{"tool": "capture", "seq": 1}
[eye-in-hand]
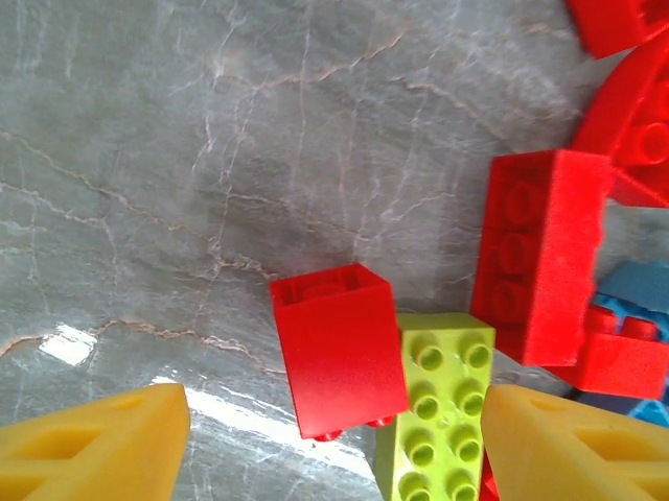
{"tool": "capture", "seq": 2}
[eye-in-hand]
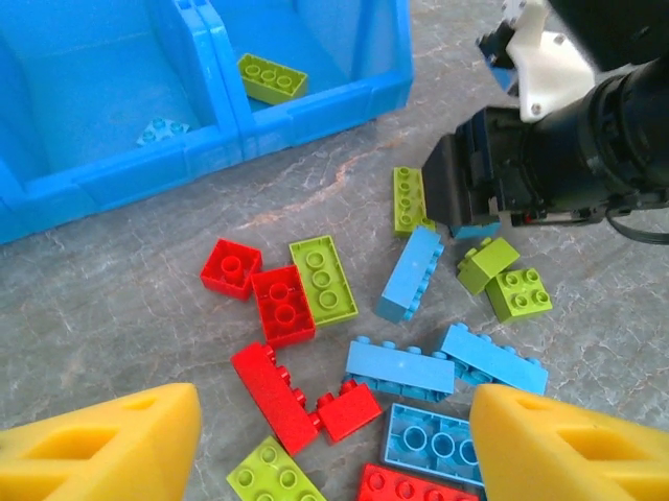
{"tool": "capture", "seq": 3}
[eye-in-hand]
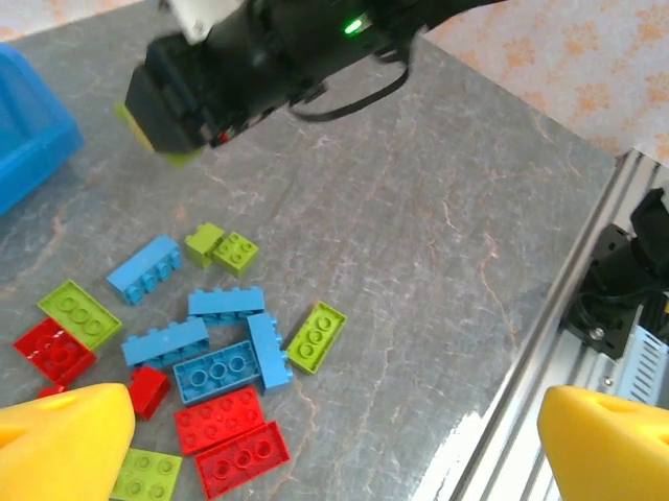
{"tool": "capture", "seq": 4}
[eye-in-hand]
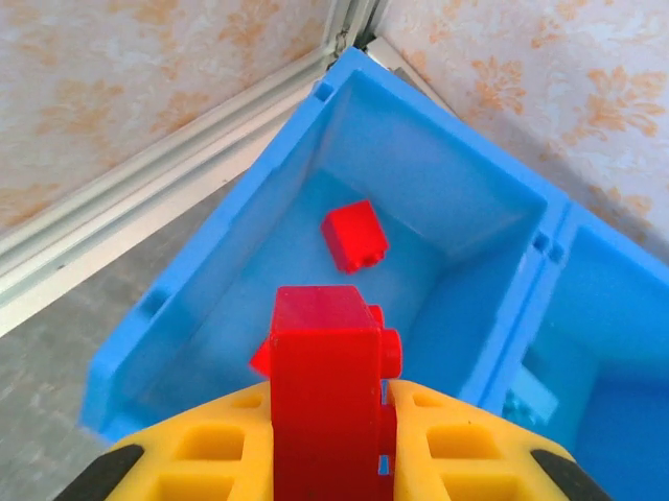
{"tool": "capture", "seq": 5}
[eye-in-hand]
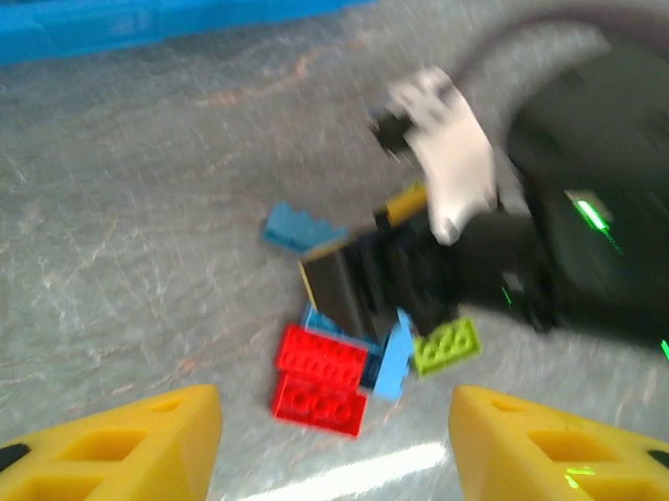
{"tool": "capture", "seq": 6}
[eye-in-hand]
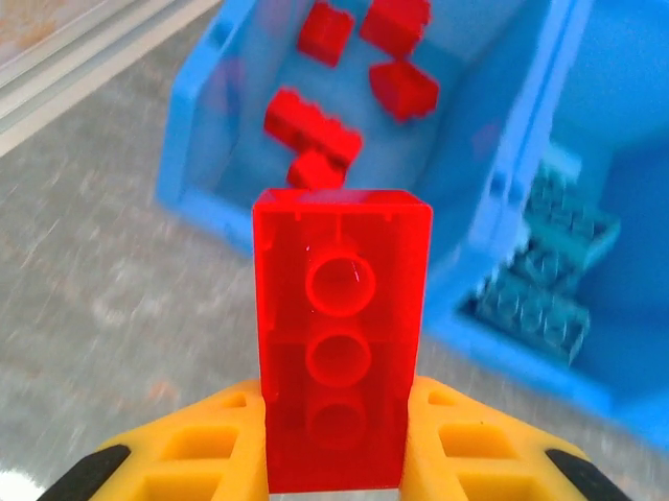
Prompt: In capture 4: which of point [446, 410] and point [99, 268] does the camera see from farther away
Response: point [99, 268]

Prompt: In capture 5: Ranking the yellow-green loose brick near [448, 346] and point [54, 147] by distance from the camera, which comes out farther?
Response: yellow-green loose brick near [448, 346]

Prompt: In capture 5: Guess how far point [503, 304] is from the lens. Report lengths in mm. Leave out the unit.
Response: 190

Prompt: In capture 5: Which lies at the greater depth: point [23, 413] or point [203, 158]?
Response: point [203, 158]

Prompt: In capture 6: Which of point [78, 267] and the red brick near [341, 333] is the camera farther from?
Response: point [78, 267]

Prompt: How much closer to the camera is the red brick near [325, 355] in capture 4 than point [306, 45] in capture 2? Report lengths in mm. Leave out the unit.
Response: 362

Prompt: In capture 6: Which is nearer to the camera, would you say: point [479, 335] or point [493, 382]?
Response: point [479, 335]

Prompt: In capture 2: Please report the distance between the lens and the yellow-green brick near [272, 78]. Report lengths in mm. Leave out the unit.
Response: 368

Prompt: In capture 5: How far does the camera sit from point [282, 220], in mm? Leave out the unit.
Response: 298

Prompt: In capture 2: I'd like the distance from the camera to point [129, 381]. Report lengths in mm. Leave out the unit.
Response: 256

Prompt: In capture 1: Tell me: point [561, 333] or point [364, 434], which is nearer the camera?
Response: point [561, 333]

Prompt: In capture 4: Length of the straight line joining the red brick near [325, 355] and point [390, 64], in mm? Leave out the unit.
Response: 385

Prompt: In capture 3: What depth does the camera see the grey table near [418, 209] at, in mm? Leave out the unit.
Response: 503

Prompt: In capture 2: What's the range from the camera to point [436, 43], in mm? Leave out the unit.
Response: 455

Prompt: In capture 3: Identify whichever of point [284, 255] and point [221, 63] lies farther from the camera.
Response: point [284, 255]

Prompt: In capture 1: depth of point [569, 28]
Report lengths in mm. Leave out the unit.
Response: 142

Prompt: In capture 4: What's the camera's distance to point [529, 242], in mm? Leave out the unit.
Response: 219

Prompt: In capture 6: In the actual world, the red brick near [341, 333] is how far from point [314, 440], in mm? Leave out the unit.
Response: 24

